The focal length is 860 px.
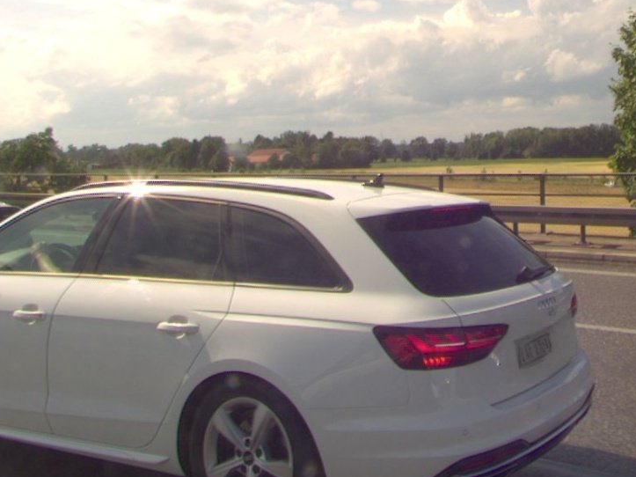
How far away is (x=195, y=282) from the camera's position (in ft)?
12.8

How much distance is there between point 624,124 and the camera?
2048 cm

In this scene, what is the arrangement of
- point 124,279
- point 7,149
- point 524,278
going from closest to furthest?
1. point 524,278
2. point 124,279
3. point 7,149

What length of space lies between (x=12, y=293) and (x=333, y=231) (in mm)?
1756

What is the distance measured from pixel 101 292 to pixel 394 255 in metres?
1.45

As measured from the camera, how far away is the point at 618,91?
20939 mm

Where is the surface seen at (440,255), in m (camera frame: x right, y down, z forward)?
(0.51, 0.07, 3.52)

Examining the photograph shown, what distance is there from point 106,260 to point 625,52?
2032 cm

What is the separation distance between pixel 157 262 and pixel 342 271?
1.28 metres

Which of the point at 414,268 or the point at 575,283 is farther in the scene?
the point at 575,283

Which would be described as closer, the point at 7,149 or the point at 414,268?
the point at 414,268

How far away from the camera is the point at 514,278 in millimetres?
3739

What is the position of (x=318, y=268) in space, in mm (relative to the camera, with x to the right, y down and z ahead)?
(16, 117, 3678)

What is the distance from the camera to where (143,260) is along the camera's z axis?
14.1ft

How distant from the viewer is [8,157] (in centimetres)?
4784

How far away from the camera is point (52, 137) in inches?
1910

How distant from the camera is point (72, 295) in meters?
4.20

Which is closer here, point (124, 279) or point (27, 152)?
point (124, 279)

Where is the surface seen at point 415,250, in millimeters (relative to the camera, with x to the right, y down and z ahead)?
(388, 44, 3379)

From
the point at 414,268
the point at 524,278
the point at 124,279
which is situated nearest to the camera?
the point at 414,268

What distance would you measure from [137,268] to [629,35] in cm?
2012

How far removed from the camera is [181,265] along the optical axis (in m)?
4.48

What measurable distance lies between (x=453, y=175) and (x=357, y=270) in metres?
14.0
